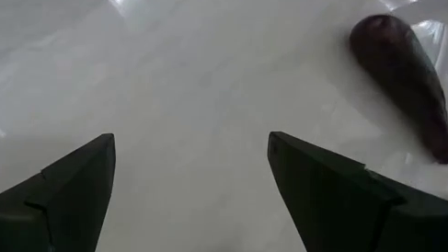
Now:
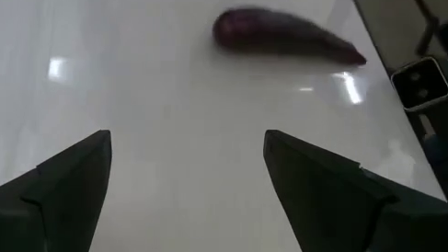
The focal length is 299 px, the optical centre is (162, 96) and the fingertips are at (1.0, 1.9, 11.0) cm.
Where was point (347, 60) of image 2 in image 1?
[433, 148]
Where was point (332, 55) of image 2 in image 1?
[426, 130]
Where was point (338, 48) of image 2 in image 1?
[441, 124]
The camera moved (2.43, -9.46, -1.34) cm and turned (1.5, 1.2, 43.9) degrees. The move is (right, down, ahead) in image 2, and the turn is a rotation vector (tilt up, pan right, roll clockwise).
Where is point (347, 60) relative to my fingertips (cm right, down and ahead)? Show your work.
Match in image 1: (433, 148)
Lens distortion: small
Corrected for the turn = (433, 148) rotated by (-1.5, -1.2, -43.9) degrees = (385, -42)
Shift in y = -42 − 60 = -102 px
Pixels from centre = -42 − 96 = -138 px
Depth = (focal length × move down − pixels from centre × move ahead) / shift = (299 × (-9.46) − (-138) × (-1.34)) / (-102) = (-2828.54 − 184.92) / (-102) = -3013.46 / (-102) = 29.5 cm
Right of the camera ≈ 18.4 cm
Down from the camera ≈ -3.7 cm
From the fingertips = (right, down, depth) − fingertips = (18.4, -3.7, 29.5) − (1.0, 1.9, 11.0) = (17.4, -5.6, 18.5) cm
Between the fingers? no
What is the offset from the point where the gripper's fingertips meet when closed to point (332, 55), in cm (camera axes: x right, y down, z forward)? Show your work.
Match in image 1: (426, 130)
Lens distortion: small
Corrected for the turn = (426, 130) rotated by (-1.5, -1.2, -43.9) degrees = (368, -50)
Shift in y = -50 − 55 = -105 px
Pixels from centre = -50 − 96 = -146 px
Depth = (focal length × move down − pixels from centre × move ahead) / shift = (299 × (-9.46) − (-146) × (-1.34)) / (-105) = (-2828.54 − 195.64) / (-105) = -3024.18 / (-105) = 28.8 cm
Right of the camera ≈ 16.5 cm
Down from the camera ≈ -4.0 cm
From the fingertips = (right, down, depth) − fingertips = (16.5, -4.0, 28.8) − (1.0, 1.9, 11.0) = (15.5, -5.9, 17.8) cm
Between the fingers? no
